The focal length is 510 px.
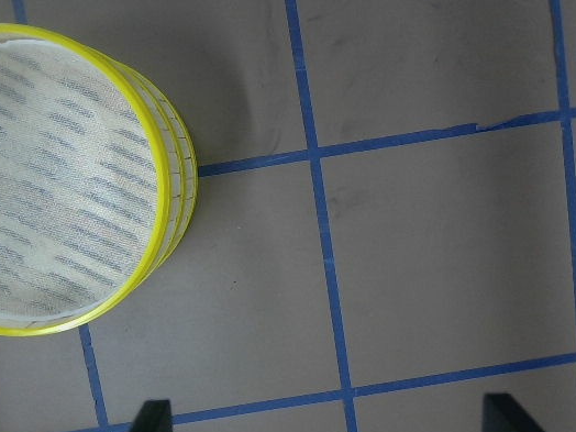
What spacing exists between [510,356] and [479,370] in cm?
3.3

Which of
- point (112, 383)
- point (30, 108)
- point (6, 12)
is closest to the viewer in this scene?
point (30, 108)

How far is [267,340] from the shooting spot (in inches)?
19.48

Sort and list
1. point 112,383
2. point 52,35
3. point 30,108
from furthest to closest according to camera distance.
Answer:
point 112,383 > point 30,108 > point 52,35

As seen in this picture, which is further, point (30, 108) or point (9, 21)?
point (9, 21)

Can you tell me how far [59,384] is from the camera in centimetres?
49.8

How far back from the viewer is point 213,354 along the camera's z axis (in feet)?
1.63

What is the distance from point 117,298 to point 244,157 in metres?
0.18

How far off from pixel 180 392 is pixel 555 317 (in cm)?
37.5

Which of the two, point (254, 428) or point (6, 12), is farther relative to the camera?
point (254, 428)

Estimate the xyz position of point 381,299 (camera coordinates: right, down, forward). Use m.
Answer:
(0.091, 0.081, 0.491)

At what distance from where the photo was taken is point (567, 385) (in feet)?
1.66

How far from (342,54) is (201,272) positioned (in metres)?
0.24

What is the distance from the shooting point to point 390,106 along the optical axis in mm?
468

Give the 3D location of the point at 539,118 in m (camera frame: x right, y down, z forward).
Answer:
(0.233, -0.091, 0.471)

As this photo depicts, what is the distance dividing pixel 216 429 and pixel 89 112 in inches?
12.80

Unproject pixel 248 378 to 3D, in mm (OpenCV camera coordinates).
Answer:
(-38, 160, 500)

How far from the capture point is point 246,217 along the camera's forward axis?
479mm

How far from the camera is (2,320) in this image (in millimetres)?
377

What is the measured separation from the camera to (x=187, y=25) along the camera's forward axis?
0.46m

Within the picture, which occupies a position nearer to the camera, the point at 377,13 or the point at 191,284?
the point at 377,13

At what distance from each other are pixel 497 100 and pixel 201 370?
1.249 feet

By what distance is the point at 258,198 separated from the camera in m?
0.48
